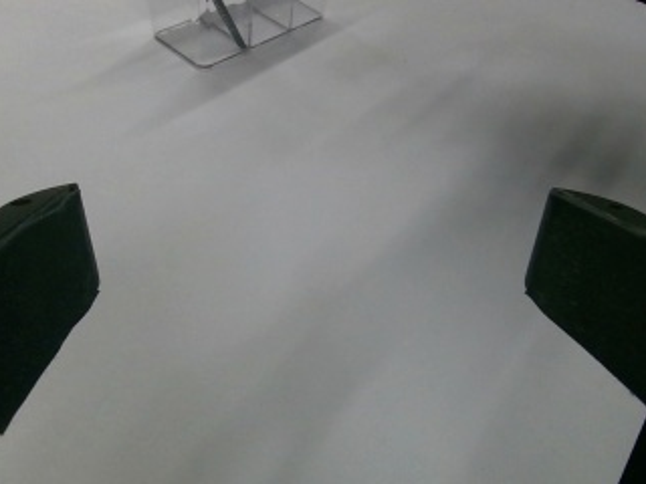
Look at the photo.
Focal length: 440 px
Please tell me the depth of the holder at x=237, y=25 as seen from the camera. A rough figure will do.
Answer:
288 millimetres.
Between the spot at pixel x=309, y=402 and the spot at pixel x=540, y=281, which is at greater depth?
Answer:
The spot at pixel x=309, y=402.
Work out whether the spot at pixel x=340, y=234 or the spot at pixel x=644, y=178 is the more distant one.
Answer:
The spot at pixel x=644, y=178.
Can you estimate how far the holder at x=237, y=25 is from the spot at pixel x=428, y=355? A rough figure will do.
Answer:
241 millimetres.
What's the distance to the spot at pixel x=428, y=355 from the camera position? A rough figure will do.
Answer:
188 millimetres.
How far back from the lens is the spot at pixel x=628, y=240? A rough figure will do.
Answer:
75 millimetres.
How much distance separates the camera from the spot at pixel x=582, y=422? A rough figure will do.
Answer:
182 millimetres.
